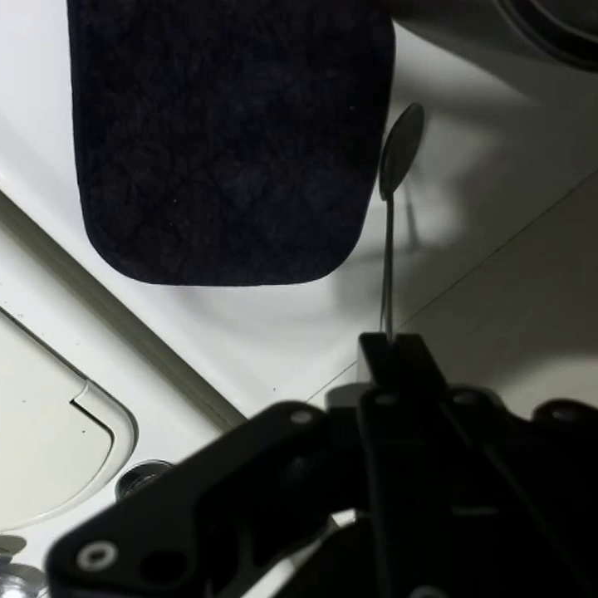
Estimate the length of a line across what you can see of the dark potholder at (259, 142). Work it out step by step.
Physical size ~ 15.5 cm
Edges: (75, 142), (380, 142)
Apparent size = 380 - 75 = 305 px
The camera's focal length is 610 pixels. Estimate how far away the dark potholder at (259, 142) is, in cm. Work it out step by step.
Distance = focal length * physical size / apparent size = 610 * 15.5 / 305 = 31.0 cm
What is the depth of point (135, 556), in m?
0.085
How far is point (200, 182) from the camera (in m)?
0.300
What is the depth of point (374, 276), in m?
0.379
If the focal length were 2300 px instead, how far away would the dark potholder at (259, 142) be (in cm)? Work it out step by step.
Distance = focal length * physical size / apparent size = 2300 * 15.5 / 305 = 116.9 cm
